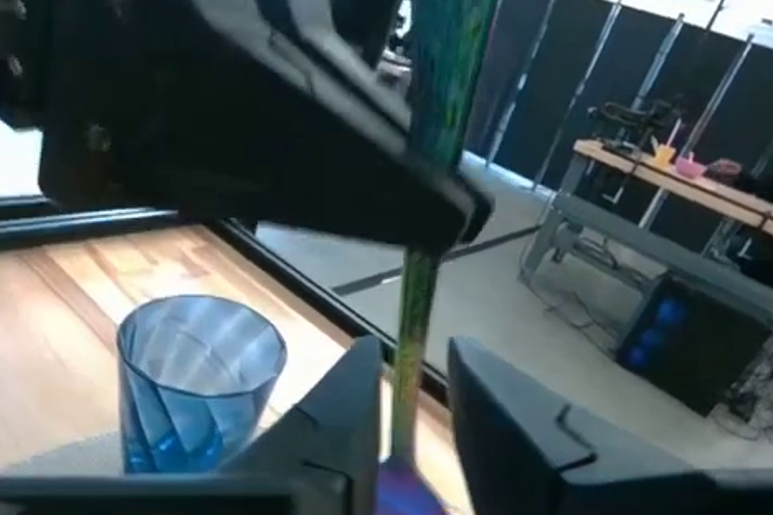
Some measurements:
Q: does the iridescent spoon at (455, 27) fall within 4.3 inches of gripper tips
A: yes
